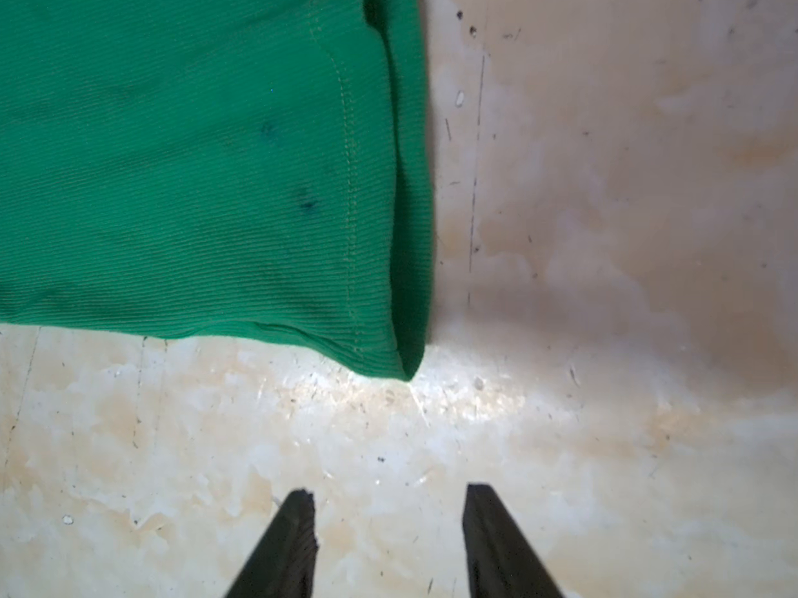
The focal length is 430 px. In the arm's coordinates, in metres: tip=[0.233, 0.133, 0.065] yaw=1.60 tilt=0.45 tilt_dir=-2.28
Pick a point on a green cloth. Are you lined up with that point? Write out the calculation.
Green cloth: at (95, 104)
Where the gripper would land: (439, 409)
Error right in the picture ≈ -0.121 m
Error up in the picture ≈ 0.097 m
Picture right, in the arm's axes = (cos(yaw), sin(yaw)) = (cos(1.60), sin(1.60)) = (-0.029, 1.000)
Picture up, in the arm's axes = (-sin(yaw), cos(yaw)) = (-1.000, -0.029)
Move = error right * picture right + error up * picture up = -0.121 * (-0.029, 1.000) + 0.097 * (-1.000, -0.029) = (-0.093, -0.124) m
New position = tip + move = (0.233, 0.133) + (-0.093, -0.124) = (0.140, 0.009) m
Distance to move = sqrt((-0.093)^2 + (-0.124)^2) = 0.155 m
Lined up (within 0.02 m)? 0.155 >= 0.02, so no
